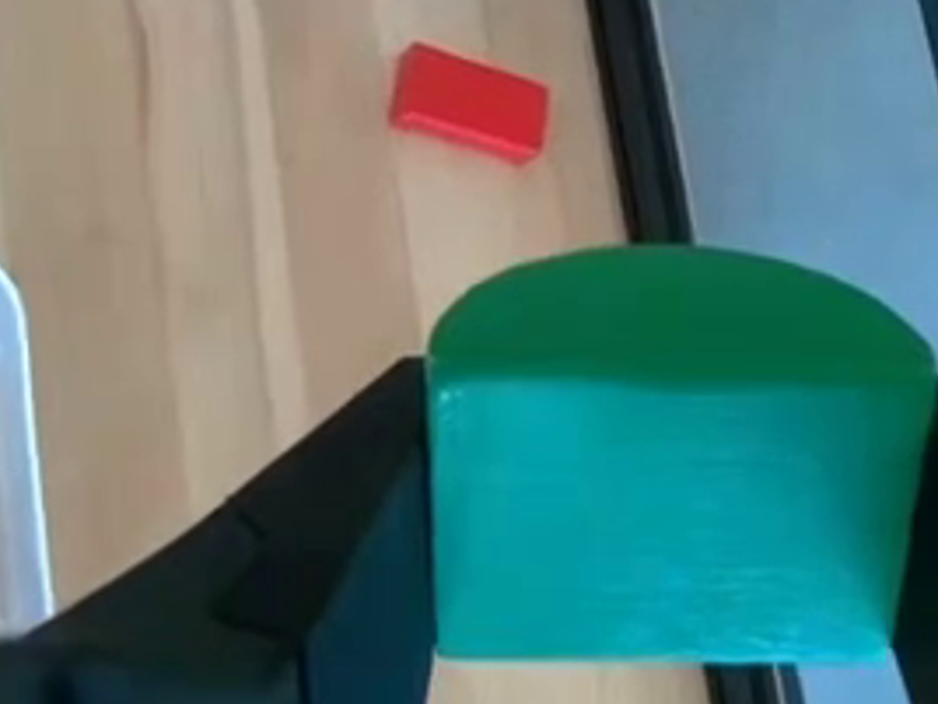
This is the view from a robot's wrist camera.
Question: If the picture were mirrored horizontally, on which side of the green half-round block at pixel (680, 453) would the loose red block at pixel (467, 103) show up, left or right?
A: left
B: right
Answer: B

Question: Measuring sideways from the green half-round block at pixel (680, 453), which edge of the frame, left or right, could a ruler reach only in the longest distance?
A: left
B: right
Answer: A

